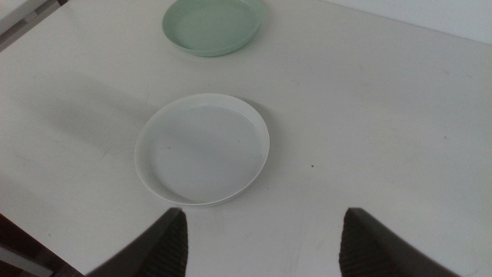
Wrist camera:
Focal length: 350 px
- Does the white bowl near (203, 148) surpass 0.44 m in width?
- nope
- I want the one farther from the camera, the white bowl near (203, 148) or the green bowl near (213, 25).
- the green bowl
